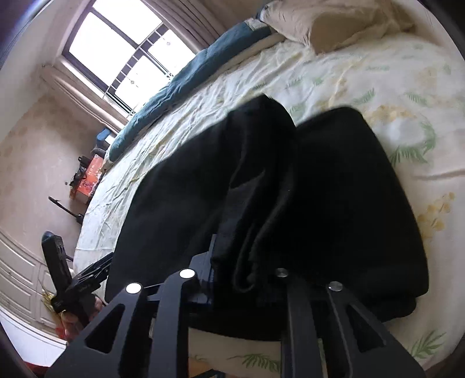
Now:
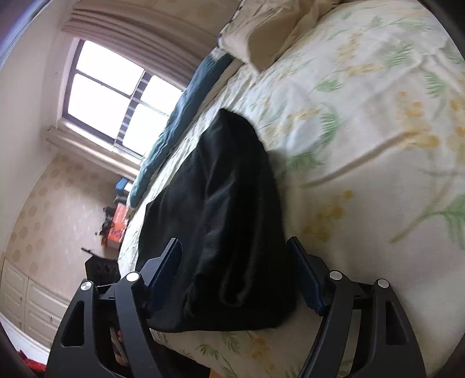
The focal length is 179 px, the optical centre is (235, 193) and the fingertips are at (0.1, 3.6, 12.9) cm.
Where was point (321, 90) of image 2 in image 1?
[413, 99]
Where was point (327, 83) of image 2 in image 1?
[417, 97]
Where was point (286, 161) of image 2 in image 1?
[394, 148]
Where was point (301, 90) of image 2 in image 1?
[389, 89]
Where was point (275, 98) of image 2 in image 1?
[354, 82]
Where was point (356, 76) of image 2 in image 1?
[442, 105]
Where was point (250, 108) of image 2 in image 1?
[312, 81]
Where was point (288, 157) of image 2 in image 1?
[394, 145]
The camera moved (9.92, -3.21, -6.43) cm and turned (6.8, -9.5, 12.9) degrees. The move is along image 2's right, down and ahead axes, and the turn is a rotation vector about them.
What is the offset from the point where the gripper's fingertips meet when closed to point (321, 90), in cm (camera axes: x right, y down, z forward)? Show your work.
Same point in image 1: (413, 99)
Lens distortion: too large to triangulate
Depth by eye ≈ 14.9 cm
Right of the camera ≈ 9.1 cm
Down from the camera ≈ -10.9 cm
Offset = (right, down, depth) - fingertips = (9.1, -10.9, 14.9) - (0.1, 3.6, 12.9) = (9.0, -14.5, 2.0) cm
Between the fingers? no
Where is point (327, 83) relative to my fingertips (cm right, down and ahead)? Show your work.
Same point in image 1: (417, 97)
Lens distortion: too large to triangulate
Depth by eye ≈ 14.6 cm
Right of the camera ≈ 9.8 cm
Down from the camera ≈ -11.8 cm
Offset = (right, down, depth) - fingertips = (9.8, -11.8, 14.6) - (0.1, 3.6, 12.9) = (9.7, -15.4, 1.7) cm
Between the fingers? no
